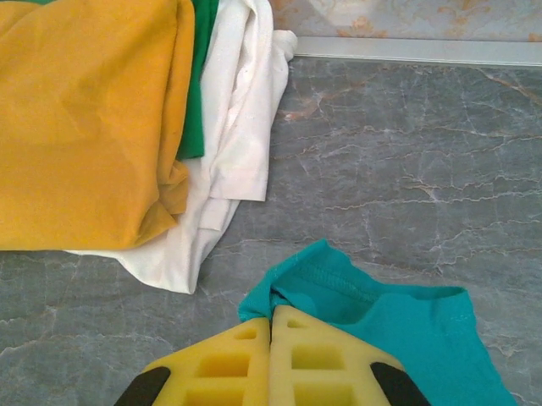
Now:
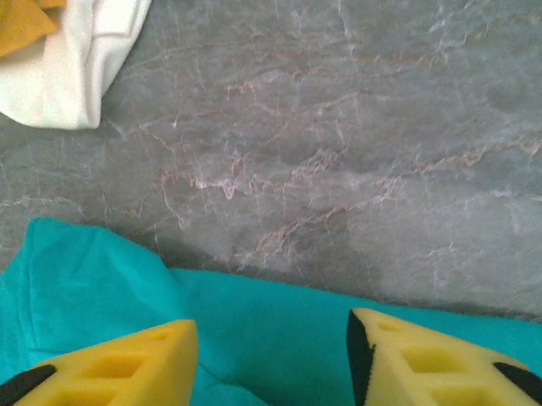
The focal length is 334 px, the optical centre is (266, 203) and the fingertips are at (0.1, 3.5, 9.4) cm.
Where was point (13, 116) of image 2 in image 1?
[139, 277]
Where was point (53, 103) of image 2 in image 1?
[167, 274]
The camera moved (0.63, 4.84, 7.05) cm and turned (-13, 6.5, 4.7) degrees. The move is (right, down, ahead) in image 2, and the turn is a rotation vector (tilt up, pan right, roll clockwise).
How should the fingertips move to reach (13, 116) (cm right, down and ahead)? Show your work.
In image 1: (139, 277)
Lens distortion: small
With the camera's turn undone = (139, 277) rotated by (13, -6.5, -4.7) degrees = (101, 214)
Disparity in y = 214 - 116 = 98 px
Pixels from centre = 214 - 203 = 11 px
Depth = (focal length · move down - pixels from centre · move ahead) / disparity = (334 · 4.84 - 11 · 7.05) / 98 = (1616.56 - 77.55) / 98 = 1539.01 / 98 = 15.7 cm
Right of the camera ≈ -12.0 cm
Down from the camera ≈ -4.2 cm
From the fingertips = (right, down, depth) - fingertips = (-12.0, -4.2, 15.7) - (0.1, 3.5, 9.4) = (-12.1, -7.7, 6.3) cm
Between the fingers? no
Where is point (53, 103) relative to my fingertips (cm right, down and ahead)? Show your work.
In image 1: (167, 274)
Lens distortion: small
With the camera's turn undone = (167, 274) rotated by (13, -6.5, -4.7) degrees = (130, 208)
Disparity in y = 208 - 103 = 105 px
Pixels from centre = 208 - 203 = 5 px
Depth = (focal length · move down - pixels from centre · move ahead) / disparity = (334 · 4.84 - 5 · 7.05) / 105 = (1616.56 - 35.25) / 105 = 1581.31 / 105 = 15.1 cm
Right of the camera ≈ -9.8 cm
Down from the camera ≈ -4.6 cm
From the fingertips = (right, down, depth) - fingertips = (-9.8, -4.6, 15.1) - (0.1, 3.5, 9.4) = (-9.9, -8.1, 5.7) cm
Between the fingers? no
